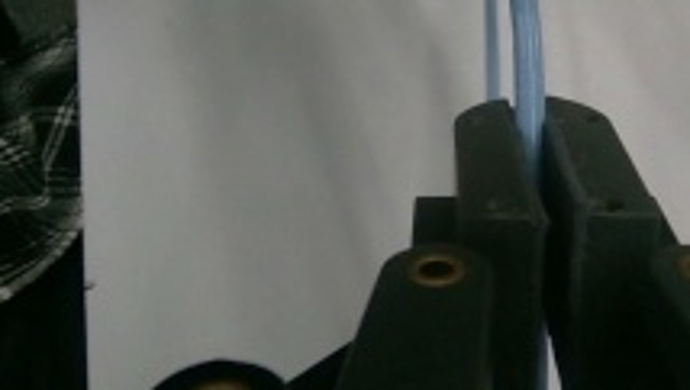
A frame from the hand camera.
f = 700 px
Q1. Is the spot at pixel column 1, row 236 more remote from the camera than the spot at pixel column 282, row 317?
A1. Yep.

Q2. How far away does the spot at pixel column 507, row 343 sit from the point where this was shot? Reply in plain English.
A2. The spot at pixel column 507, row 343 lies at roughly 0.078m from the camera.

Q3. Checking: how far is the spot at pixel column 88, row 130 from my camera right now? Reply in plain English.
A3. Relative to the camera, the spot at pixel column 88, row 130 sits at a depth of 0.292m.

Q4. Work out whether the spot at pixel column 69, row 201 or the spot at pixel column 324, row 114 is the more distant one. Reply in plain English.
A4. Looking at the spot at pixel column 69, row 201 and the spot at pixel column 324, row 114, the one further back is the spot at pixel column 69, row 201.

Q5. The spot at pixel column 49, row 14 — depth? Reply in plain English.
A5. Along the camera's viewing axis, the spot at pixel column 49, row 14 is 1.256m out.

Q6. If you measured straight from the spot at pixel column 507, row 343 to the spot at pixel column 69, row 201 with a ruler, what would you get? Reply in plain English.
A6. The distance from the spot at pixel column 507, row 343 to the spot at pixel column 69, row 201 is 0.306m.

